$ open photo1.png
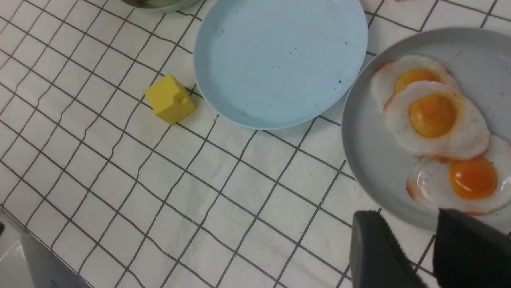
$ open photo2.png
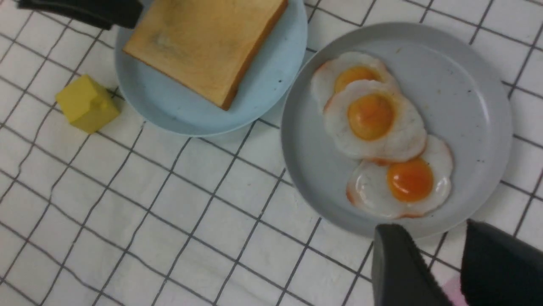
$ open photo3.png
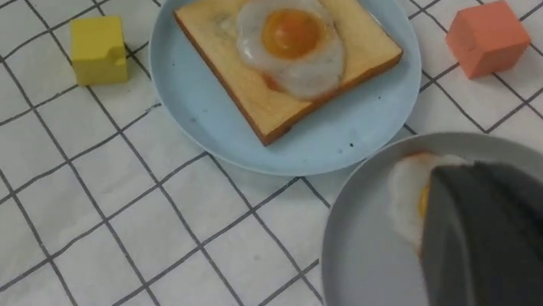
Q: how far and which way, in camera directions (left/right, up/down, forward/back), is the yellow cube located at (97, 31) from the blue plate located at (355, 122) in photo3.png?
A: Left by 176 millimeters, then up by 61 millimeters, then forward by 6 millimeters.
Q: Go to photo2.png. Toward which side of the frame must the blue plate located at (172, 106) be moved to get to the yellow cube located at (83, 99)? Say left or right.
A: Left.
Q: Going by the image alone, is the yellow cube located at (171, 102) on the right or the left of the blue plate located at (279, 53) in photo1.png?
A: Left.
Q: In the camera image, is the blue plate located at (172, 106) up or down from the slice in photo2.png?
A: Down.
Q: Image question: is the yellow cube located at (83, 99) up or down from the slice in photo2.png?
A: Down.
